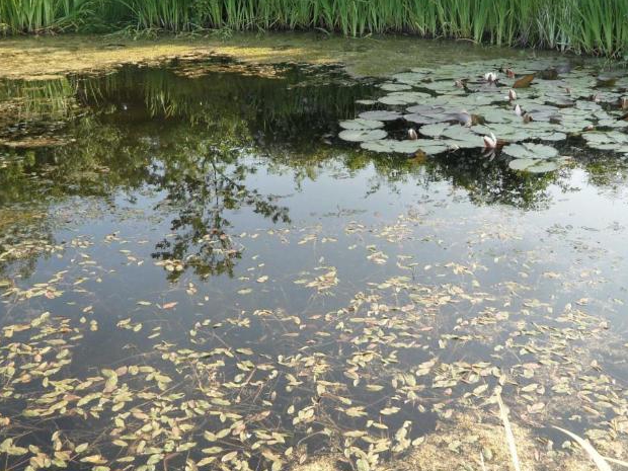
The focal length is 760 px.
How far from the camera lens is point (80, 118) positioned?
4.59m

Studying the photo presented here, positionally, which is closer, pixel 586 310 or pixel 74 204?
pixel 586 310

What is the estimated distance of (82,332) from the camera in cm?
220

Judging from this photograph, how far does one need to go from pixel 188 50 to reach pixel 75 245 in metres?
4.19

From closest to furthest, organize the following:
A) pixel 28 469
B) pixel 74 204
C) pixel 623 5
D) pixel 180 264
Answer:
1. pixel 28 469
2. pixel 180 264
3. pixel 74 204
4. pixel 623 5

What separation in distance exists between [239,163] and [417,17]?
365 centimetres

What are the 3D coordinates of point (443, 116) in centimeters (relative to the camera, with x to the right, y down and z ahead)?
(74, -68, 432)

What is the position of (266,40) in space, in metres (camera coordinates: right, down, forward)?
(-0.44, -1.84, 7.11)

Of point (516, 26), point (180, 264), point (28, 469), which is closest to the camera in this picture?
point (28, 469)

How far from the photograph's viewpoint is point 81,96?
16.8 ft

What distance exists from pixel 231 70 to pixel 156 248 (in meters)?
3.32

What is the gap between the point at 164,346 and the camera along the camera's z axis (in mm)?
2112

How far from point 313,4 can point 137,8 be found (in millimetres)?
1831

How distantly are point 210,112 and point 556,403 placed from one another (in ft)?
10.9

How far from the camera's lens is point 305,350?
208 centimetres

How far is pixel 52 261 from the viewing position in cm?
266

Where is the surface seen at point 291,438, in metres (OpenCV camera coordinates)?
(-0.05, 0.46, 1.75)

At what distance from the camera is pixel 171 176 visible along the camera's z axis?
3.56 metres

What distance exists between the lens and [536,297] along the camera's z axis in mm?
2347

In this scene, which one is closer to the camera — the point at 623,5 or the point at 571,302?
the point at 571,302

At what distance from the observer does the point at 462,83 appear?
16.2 feet

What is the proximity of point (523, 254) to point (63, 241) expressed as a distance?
1.67 metres

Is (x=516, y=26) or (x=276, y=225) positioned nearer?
(x=276, y=225)
